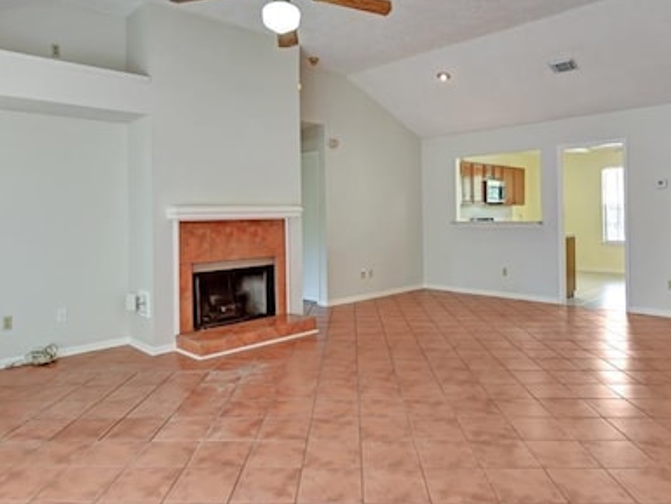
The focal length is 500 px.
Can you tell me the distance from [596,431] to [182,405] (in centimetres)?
247

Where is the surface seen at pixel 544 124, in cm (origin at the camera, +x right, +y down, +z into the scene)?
(277, -170, 654)

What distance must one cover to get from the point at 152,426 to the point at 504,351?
294 centimetres

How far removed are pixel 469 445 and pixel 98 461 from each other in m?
1.89

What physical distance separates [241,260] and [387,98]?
3.37 metres

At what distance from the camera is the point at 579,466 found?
2.47m

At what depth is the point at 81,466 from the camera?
2521 mm

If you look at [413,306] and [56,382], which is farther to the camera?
[413,306]

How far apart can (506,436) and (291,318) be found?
2746 millimetres

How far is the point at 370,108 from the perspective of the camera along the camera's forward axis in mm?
6951

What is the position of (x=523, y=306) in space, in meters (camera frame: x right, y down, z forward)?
(2.40, 0.66, 6.45)

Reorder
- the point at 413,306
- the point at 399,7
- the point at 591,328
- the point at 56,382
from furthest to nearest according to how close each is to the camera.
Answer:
the point at 413,306, the point at 591,328, the point at 399,7, the point at 56,382

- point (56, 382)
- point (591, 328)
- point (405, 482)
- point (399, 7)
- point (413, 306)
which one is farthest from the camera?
point (413, 306)

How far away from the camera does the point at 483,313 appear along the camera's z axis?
6042mm

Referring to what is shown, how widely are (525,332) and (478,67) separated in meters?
2.99

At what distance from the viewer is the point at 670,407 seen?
3.16 metres

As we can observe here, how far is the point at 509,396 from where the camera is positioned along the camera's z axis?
133 inches

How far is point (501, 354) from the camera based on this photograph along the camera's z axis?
4344 millimetres

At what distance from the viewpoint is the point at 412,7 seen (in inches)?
174

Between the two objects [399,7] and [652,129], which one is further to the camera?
[652,129]

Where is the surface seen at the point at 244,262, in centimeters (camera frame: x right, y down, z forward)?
(-90, 9, 496)

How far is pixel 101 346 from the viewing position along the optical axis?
182 inches

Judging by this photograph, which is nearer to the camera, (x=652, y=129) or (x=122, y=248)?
(x=122, y=248)
